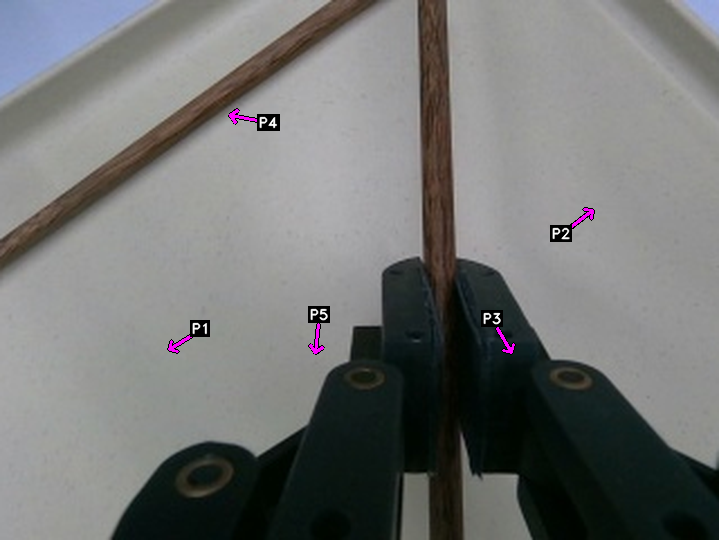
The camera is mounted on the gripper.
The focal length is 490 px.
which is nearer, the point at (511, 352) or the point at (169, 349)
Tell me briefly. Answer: Closer: the point at (511, 352)
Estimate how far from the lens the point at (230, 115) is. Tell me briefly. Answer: About 15.4cm.
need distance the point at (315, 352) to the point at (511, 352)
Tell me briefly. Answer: Estimated: 7.6cm.
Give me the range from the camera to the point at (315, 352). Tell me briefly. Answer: Estimated at 13.7cm.
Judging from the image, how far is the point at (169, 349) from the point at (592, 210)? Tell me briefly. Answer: Straight line: 12.8cm.
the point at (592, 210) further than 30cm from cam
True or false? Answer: false
